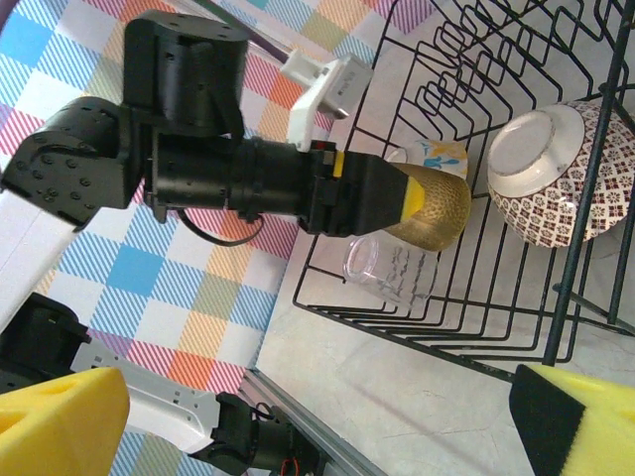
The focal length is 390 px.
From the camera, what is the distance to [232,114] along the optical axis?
0.25m

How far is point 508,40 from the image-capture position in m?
0.41

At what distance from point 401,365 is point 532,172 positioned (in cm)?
26.0

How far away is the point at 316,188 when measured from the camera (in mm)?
269

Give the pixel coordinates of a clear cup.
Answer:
(387, 271)

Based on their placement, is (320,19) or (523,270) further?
(320,19)

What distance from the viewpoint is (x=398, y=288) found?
0.41 metres

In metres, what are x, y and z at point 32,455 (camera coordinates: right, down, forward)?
(-0.047, 0.036, 0.064)

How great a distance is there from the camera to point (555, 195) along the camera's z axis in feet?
0.87

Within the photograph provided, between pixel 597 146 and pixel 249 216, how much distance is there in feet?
0.71

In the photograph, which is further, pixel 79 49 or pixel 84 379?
pixel 79 49

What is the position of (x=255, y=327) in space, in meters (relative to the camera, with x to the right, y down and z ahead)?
(-0.131, 0.202, 0.892)

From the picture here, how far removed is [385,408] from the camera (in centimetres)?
43.7

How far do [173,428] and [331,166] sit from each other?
396mm

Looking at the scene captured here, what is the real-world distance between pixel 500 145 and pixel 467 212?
0.209 ft

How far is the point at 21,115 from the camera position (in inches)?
28.54

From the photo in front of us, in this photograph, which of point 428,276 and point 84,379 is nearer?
point 84,379

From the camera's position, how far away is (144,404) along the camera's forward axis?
455 mm
